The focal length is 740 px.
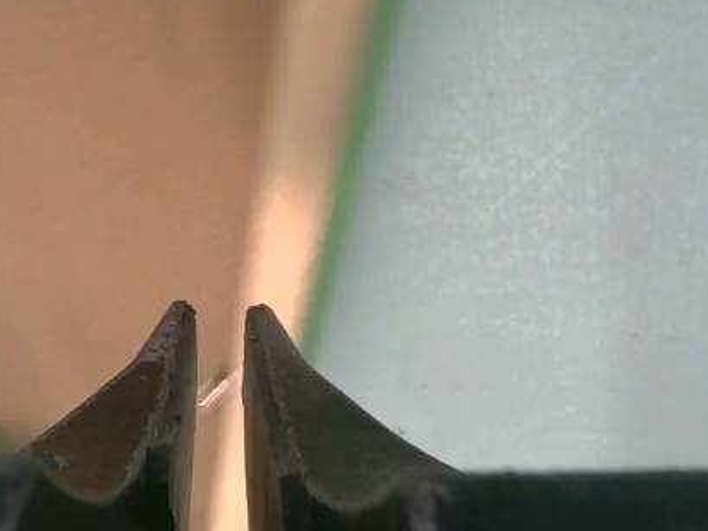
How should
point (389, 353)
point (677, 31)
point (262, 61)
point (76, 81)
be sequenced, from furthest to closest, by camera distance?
point (389, 353)
point (76, 81)
point (262, 61)
point (677, 31)

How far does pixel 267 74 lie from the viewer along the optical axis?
0.199m

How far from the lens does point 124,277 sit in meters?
0.267

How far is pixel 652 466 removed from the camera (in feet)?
0.818

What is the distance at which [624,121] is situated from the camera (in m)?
0.188

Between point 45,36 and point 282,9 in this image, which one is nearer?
point 282,9

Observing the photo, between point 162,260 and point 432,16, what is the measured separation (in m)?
0.126

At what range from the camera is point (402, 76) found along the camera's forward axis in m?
0.197

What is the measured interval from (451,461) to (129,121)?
0.543ft

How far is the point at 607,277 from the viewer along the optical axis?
214mm

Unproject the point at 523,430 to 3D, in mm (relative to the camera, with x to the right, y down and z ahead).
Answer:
(54, 54, 258)

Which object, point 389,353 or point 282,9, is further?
point 389,353

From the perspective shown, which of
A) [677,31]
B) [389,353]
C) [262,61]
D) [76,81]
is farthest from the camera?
[389,353]

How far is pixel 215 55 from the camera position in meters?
0.199

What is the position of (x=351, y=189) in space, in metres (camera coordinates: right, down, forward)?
(-0.002, -0.023, 0.223)

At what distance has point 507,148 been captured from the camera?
7.90 inches

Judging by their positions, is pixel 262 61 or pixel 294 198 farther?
pixel 294 198

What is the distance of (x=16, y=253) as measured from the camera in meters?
0.280

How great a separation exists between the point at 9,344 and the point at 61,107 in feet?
0.477

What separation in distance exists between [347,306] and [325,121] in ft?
0.232

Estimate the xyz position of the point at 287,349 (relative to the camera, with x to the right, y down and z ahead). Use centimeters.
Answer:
(-1.1, 1.3, 11.5)

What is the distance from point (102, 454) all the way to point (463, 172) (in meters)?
0.153

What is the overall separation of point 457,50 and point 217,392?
16.2cm
